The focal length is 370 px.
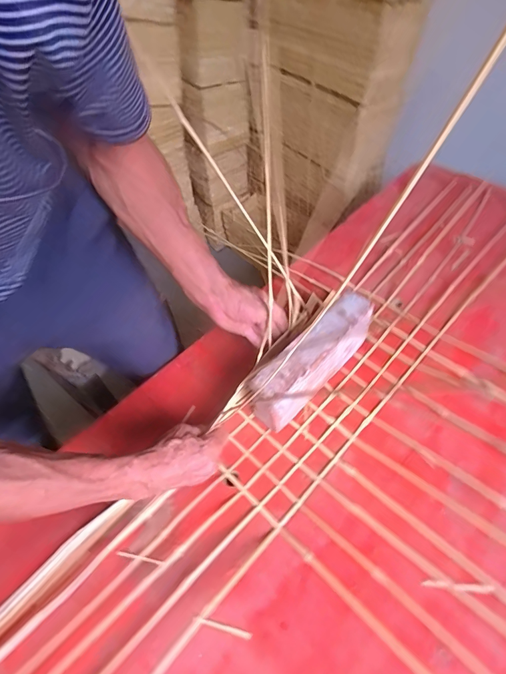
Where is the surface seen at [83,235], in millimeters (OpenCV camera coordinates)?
(-209, -125, 458)

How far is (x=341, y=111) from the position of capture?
105.5cm

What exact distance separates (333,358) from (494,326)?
0.35 meters

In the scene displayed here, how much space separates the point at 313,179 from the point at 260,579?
1.18 metres

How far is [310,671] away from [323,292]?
561 mm

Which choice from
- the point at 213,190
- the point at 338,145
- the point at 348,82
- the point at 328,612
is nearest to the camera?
the point at 328,612

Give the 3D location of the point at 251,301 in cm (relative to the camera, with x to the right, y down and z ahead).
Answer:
(-0.1, -4.8, 50.5)

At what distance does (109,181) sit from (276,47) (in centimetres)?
102.8

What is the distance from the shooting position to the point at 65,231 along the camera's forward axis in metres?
0.43

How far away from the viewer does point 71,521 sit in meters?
0.51

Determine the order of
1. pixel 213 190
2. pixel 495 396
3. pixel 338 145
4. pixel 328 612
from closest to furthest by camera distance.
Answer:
1. pixel 328 612
2. pixel 495 396
3. pixel 338 145
4. pixel 213 190

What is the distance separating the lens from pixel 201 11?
107.6 cm

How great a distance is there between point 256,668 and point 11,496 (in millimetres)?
326

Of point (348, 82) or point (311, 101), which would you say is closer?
point (348, 82)

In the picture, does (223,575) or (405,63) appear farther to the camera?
(405,63)

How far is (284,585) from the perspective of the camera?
18.03 inches

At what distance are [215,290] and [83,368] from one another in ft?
1.67

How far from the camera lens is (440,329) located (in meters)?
0.65

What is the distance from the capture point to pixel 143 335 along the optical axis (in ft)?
1.99

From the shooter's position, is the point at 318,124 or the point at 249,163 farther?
the point at 249,163

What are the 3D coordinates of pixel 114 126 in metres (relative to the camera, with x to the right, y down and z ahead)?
(-0.115, -0.174, 0.308)

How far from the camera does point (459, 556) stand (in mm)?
448

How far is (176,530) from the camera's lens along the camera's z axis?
1.639 feet
